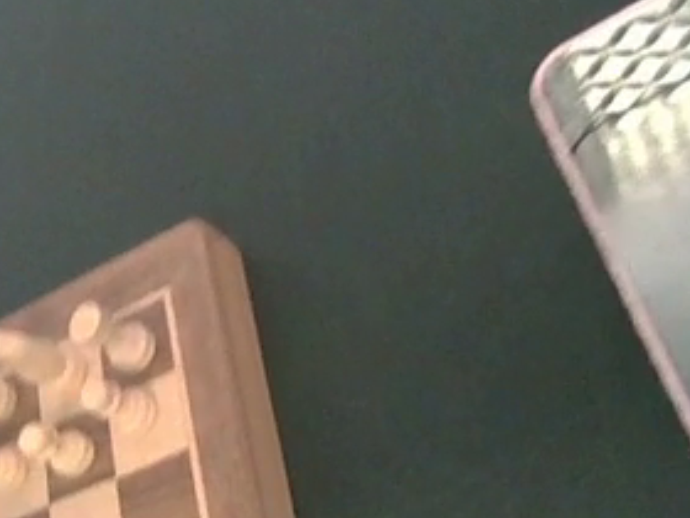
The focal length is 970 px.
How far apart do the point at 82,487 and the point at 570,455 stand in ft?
0.537

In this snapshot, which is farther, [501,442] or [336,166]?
[336,166]

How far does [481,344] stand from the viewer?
0.312 meters

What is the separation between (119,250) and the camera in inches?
15.68

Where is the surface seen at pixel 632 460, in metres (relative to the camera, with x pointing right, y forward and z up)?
(0.081, 0.278, -0.057)

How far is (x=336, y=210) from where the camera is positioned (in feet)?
1.176

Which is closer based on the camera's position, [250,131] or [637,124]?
[637,124]

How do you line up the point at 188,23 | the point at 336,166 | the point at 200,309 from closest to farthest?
the point at 200,309, the point at 336,166, the point at 188,23

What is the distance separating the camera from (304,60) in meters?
0.396

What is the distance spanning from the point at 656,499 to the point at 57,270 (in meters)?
0.259

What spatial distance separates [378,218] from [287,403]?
0.073 m

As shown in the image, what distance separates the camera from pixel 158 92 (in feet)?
1.399

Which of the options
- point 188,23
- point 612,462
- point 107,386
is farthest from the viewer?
point 188,23

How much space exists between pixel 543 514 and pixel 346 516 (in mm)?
63

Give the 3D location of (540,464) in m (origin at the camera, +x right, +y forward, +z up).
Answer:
(0.057, 0.288, -0.061)

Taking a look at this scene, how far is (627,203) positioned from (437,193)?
2.53 inches

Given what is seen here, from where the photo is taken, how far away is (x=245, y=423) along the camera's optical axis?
0.310 metres

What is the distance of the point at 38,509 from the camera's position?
32.9 cm

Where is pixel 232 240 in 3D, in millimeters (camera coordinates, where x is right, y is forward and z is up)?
(-44, 374, 7)

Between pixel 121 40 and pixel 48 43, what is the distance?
51mm

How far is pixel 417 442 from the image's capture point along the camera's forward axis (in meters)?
0.307

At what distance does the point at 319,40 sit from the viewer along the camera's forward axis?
0.397 m

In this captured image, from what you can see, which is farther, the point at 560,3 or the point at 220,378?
the point at 560,3
